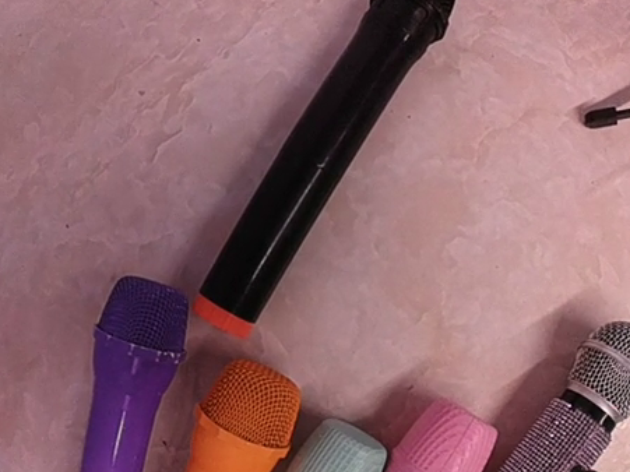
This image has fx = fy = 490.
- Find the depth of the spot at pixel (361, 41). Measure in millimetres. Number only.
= 256
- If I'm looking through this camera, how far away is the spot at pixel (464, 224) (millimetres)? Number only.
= 271
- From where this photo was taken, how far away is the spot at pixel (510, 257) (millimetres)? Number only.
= 266
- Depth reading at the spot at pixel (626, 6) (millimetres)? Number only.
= 304
